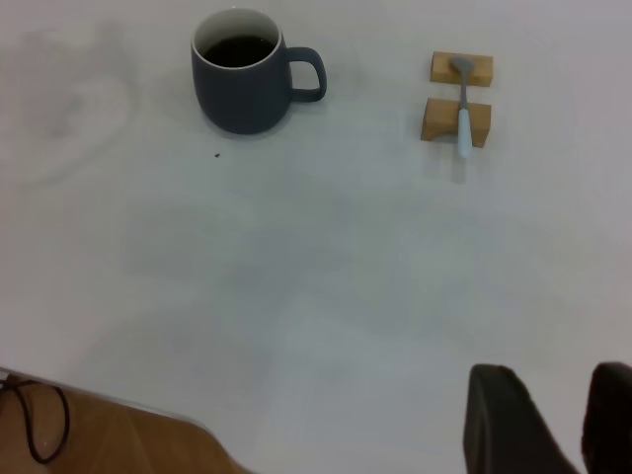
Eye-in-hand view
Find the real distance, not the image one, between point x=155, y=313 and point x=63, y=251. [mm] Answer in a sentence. A straight line from point x=155, y=313 to point x=63, y=251 would be 104 millimeters long.
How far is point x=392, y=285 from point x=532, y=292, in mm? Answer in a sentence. Between point x=392, y=285 and point x=532, y=292, the distance is 116 millimeters.
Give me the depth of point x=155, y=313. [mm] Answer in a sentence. Along the camera's viewing axis, point x=155, y=313 is 496 millimeters out.
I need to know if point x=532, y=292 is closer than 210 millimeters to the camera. no
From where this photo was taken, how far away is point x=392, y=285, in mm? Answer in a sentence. Looking through the camera, point x=392, y=285 is about 508 millimeters away.
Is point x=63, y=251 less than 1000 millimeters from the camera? yes
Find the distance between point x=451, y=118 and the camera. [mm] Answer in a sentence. The image puts point x=451, y=118 at a depth of 563 millimeters.
